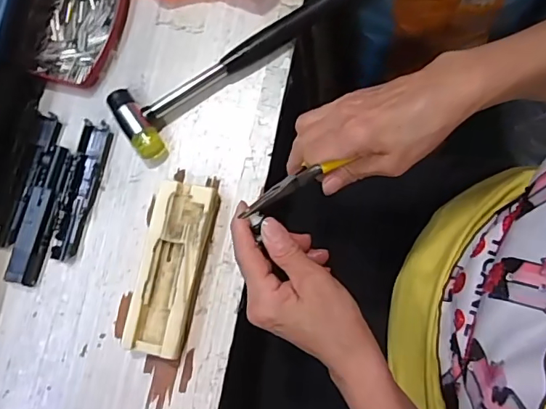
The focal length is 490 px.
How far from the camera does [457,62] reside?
1.082 ft

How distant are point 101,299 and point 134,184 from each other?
101 mm

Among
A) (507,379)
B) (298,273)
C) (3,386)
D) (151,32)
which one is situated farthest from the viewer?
(151,32)

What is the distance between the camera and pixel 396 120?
31.9cm

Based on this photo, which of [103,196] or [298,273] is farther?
[103,196]

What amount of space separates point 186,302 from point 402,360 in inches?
7.61

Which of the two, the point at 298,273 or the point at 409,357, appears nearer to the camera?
the point at 298,273

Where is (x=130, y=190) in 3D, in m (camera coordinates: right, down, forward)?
(-0.123, -0.012, 0.423)

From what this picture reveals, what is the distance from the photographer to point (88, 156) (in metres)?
0.425

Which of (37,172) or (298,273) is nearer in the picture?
(298,273)

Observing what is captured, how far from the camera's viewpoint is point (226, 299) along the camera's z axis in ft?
1.309

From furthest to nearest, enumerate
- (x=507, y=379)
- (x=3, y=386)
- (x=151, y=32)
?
(x=151, y=32) > (x=3, y=386) > (x=507, y=379)

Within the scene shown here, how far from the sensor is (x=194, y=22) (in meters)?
0.455

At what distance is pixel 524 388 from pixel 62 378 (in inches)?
13.20

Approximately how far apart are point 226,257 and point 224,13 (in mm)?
225

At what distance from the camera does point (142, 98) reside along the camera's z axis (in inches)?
17.33

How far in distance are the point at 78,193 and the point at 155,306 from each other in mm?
120

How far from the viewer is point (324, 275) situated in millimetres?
303

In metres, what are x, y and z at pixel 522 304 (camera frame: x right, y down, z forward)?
(0.137, 0.055, 0.268)

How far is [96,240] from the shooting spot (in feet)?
1.365

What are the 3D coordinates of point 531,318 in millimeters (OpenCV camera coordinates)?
(138, 61, 260)

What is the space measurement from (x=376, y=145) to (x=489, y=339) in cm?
13.6

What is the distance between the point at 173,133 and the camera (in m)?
0.431
